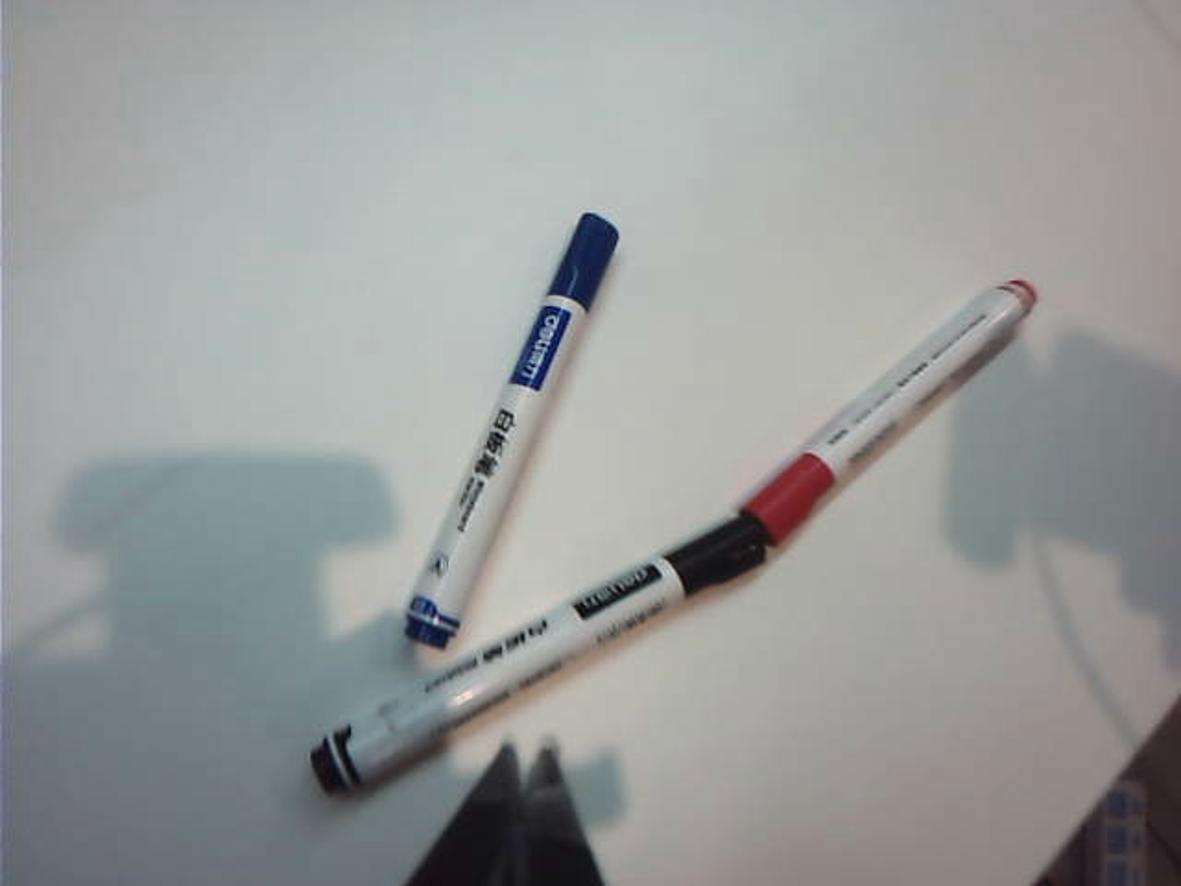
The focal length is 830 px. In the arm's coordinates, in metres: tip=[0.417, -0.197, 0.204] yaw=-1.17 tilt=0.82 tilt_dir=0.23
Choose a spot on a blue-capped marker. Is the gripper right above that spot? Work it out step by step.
Blue-capped marker: pixel (469, 526)
Where the gripper would land: (475, 731)
Offset right in the image ≈ -0.006 m
Offset up in the image ≈ 0.057 m
Image right, in the arm's axes = (cos(yaw), sin(yaw)) = (cos(-1.17), sin(-1.17)) = (0.390, -0.921)
Image up, in the arm's axes = (-sin(yaw), cos(yaw)) = (0.921, 0.390)
Move = offset right * image right + offset up * image up = -0.006 * (0.390, -0.921) + 0.057 * (0.921, 0.390) = (0.050, 0.028) m
Goal = tip + move = (0.417, -0.197) + (0.050, 0.028) = (0.467, -0.169) m
Length of the move = sqrt(0.050^2 + 0.028^2) = 0.057 m
Lined up (within 0.02 m)? 0.057 >= 0.02, so no
